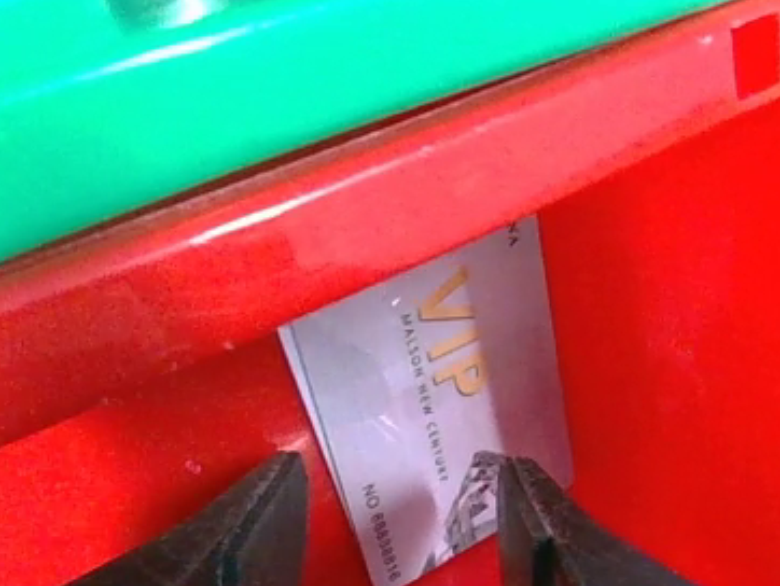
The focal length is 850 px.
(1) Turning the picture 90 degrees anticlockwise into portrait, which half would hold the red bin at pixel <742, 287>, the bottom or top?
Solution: Top
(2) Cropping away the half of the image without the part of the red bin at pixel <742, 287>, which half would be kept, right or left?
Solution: Right
